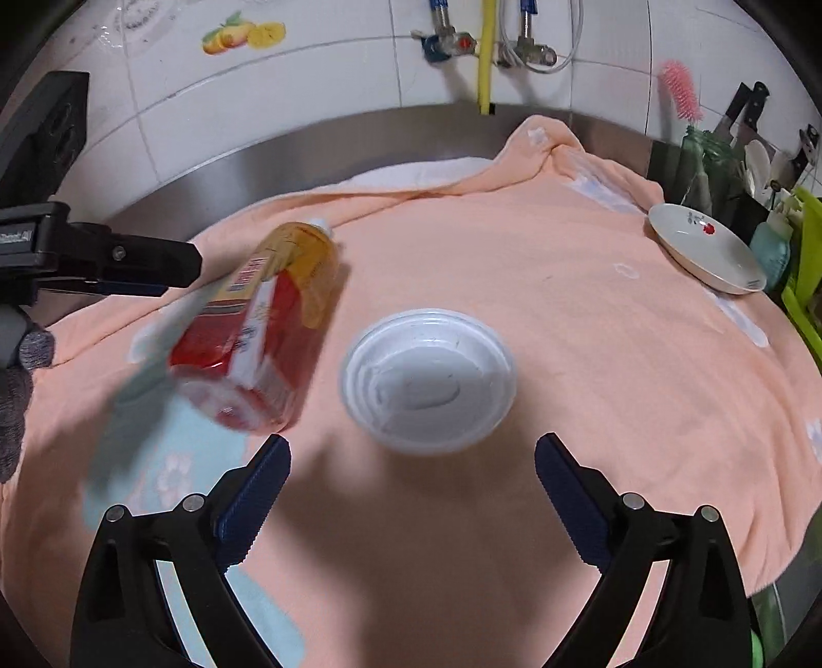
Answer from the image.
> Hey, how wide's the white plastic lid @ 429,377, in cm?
10 cm
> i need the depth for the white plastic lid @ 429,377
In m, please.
0.18 m
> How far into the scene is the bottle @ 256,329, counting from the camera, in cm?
14 cm
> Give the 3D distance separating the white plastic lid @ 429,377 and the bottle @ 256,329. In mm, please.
97 mm
